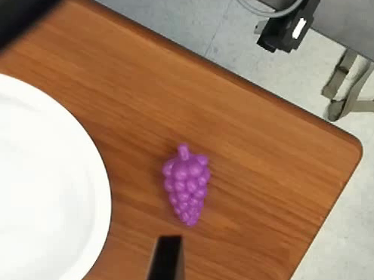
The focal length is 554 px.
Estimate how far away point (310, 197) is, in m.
0.551
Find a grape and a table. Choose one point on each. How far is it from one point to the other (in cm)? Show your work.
Grape: pixel (187, 184), depth: about 49.9 cm
Table: pixel (278, 180), depth: about 54.2 cm
Difference in the image plane: about 8.5 cm
Depth difference = 54.2 - 49.9 = 4.3 cm
Distance = sqrt(difference in the image plane^2 + depth difference^2) = sqrt(8.5^2 + 4.3^2) = 9.5 cm
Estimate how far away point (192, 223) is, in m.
0.533
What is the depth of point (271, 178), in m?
0.541
